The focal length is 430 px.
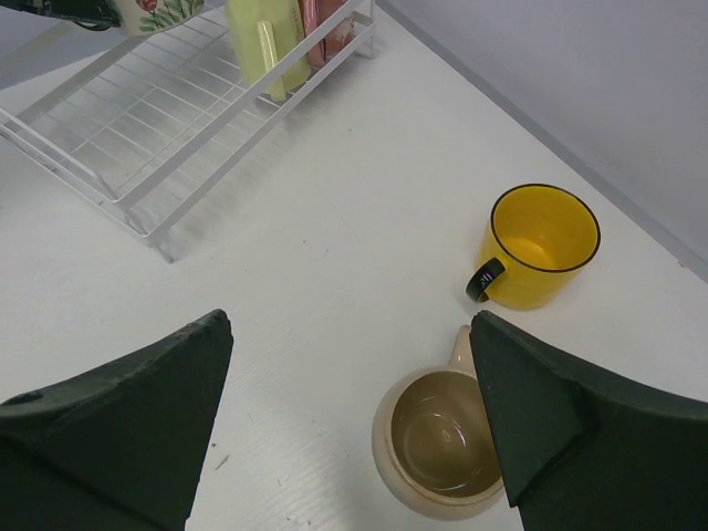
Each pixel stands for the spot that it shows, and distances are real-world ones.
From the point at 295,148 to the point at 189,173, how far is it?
0.128 m

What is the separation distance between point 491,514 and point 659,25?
17.17 inches

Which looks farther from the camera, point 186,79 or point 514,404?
point 186,79

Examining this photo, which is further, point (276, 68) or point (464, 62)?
point (464, 62)

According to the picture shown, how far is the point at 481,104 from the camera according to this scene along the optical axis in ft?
1.796

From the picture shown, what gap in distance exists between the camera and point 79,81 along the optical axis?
53.7 cm

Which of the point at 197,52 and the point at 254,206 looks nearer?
the point at 254,206

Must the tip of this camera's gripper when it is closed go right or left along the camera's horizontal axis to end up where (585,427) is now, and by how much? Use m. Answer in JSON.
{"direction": "right", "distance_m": 0.042}

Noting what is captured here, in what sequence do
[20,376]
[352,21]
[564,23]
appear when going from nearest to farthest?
[20,376] < [564,23] < [352,21]

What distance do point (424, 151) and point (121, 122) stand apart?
1.290 ft

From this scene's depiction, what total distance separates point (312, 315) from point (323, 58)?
302 millimetres

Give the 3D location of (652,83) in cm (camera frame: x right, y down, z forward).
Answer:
(28.0, -17.5, 40.3)

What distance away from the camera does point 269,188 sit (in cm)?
49.3

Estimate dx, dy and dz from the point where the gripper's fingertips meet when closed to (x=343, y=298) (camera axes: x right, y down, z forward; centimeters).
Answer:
(-1.1, 1.1, 27.3)

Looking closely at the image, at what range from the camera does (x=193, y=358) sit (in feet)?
0.371

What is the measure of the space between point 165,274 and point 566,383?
1.414 ft

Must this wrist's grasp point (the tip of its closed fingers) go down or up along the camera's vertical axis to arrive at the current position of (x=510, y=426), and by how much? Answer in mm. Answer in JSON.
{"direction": "down", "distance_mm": 24}

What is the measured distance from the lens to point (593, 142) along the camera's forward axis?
1.602 ft

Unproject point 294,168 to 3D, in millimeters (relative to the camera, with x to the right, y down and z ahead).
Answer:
(-71, -117, 505)

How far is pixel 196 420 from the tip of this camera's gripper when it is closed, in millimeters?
58

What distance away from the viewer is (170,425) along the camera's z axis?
0.327ft

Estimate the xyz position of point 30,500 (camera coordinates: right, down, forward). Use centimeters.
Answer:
(-4.6, 3.3, 6.1)

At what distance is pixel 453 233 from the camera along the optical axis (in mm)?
454

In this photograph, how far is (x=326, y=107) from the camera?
553 millimetres

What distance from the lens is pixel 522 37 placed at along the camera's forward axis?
50.2 centimetres

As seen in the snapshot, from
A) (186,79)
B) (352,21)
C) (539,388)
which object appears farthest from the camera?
(186,79)
